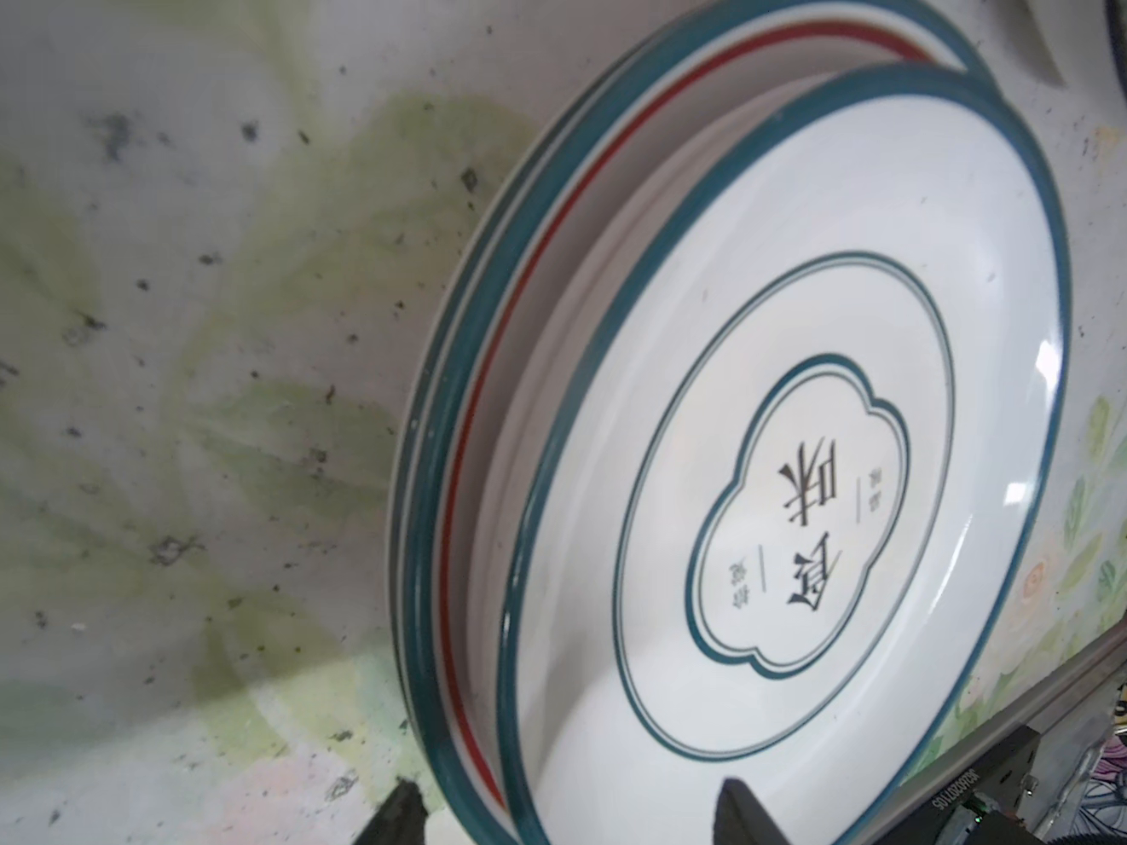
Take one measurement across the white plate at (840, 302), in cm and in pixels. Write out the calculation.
True size ≈ 17.0 cm
Edges: (515, 824), (1048, 176)
Size in the image = √((1048 − 515)² + (824 − 176)²) = 839 px
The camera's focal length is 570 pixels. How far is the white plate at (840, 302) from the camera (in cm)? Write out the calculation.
Distance from the camera = focal length × true size / size in the image = 570 × 17.0 / 839 = 11.5 cm
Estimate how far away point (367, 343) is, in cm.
10.4
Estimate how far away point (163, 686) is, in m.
0.10
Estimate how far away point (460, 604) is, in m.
0.09
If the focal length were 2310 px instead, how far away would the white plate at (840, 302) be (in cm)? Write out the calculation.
Distance from the camera = focal length × true size / size in the image = 2310 × 17.0 / 839 = 46.8 cm
